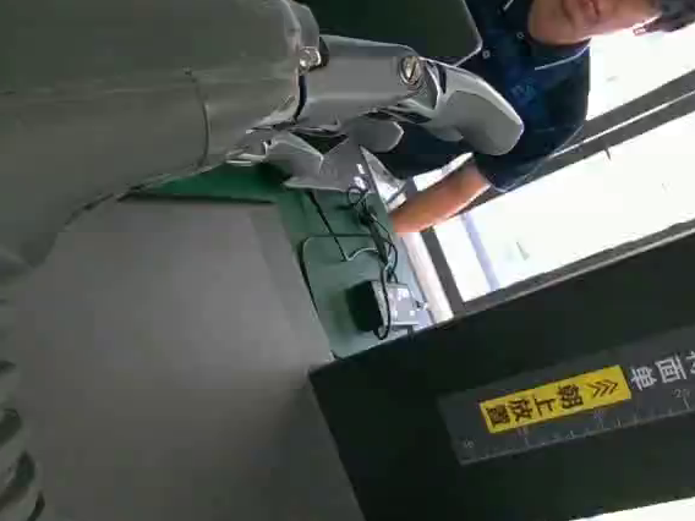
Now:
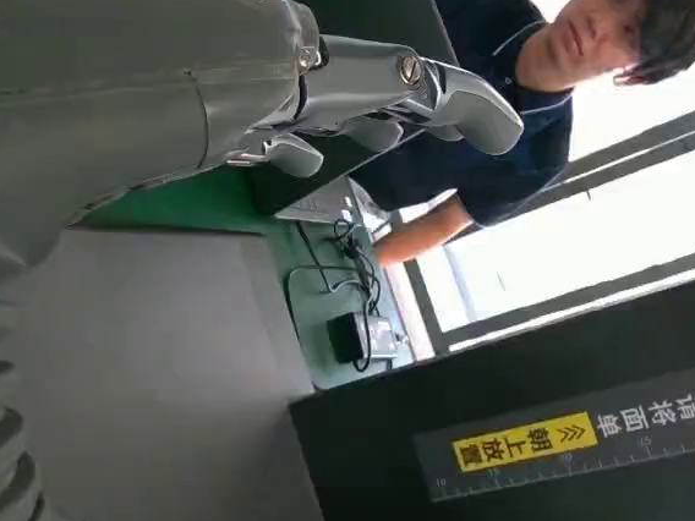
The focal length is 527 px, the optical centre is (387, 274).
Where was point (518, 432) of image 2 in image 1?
[546, 389]
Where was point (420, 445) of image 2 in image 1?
[445, 408]
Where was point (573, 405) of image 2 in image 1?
[604, 359]
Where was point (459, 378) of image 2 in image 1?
[483, 337]
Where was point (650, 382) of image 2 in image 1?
[686, 330]
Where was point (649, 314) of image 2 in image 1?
[683, 259]
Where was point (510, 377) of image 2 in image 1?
[537, 333]
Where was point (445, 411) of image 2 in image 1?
[470, 372]
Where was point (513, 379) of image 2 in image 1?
[539, 335]
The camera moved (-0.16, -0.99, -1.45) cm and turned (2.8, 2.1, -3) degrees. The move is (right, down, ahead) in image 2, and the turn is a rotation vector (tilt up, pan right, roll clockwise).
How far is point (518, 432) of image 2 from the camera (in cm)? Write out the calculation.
In image 1: (546, 389)
Lens distortion: small
Without the rotation = (546, 389) rotated by (-2.8, -2.1, 3) degrees = (520, 423)
Shift in y = 423 - 432 = -9 px, too small to triangulate
Depth: about 33.9 cm
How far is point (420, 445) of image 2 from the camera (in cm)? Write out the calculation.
In image 1: (445, 408)
Lens distortion: small
Without the rotation = (445, 408) rotated by (-2.8, -2.1, 3) degrees = (418, 438)
Shift in y = 438 - 445 = -7 px, too small to triangulate
Depth: about 36.1 cm
